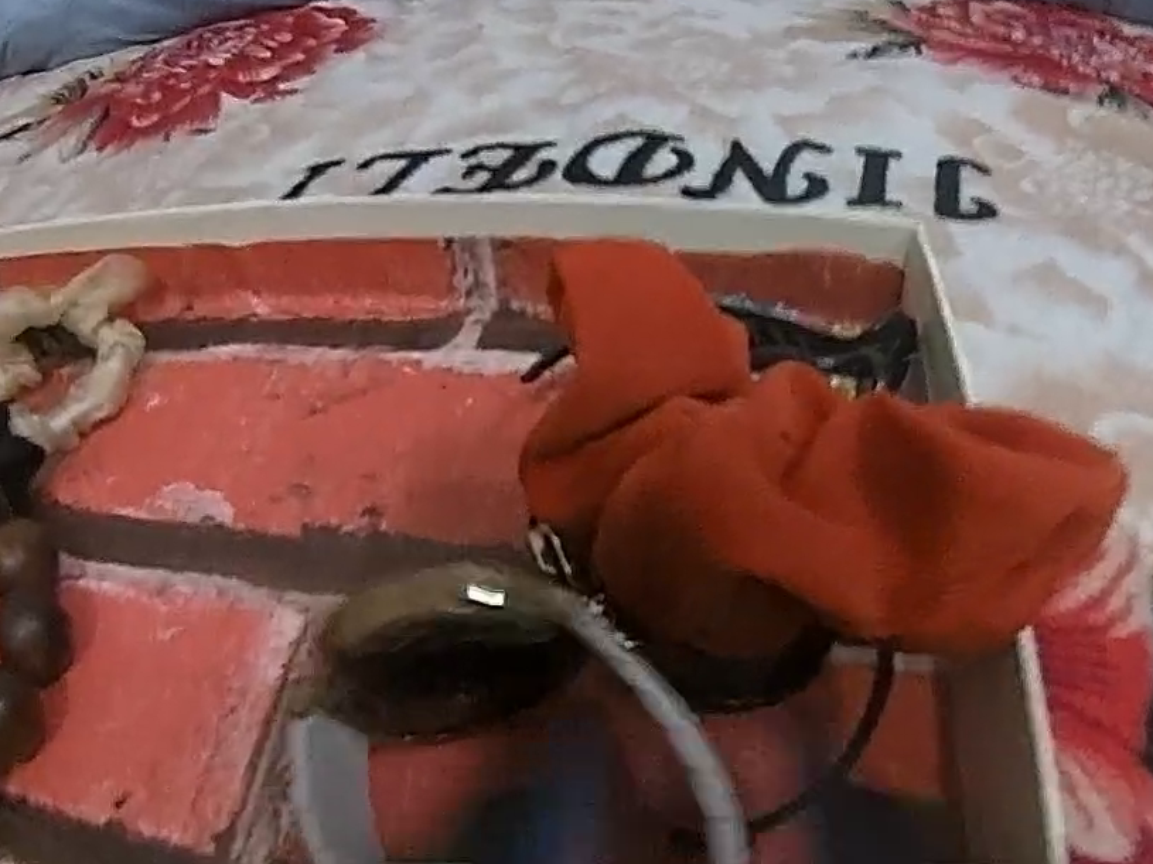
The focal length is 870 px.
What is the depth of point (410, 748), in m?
0.141
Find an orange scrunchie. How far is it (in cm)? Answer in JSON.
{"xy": [736, 506], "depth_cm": 10.4}
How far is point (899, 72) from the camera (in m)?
0.373
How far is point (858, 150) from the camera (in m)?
0.314
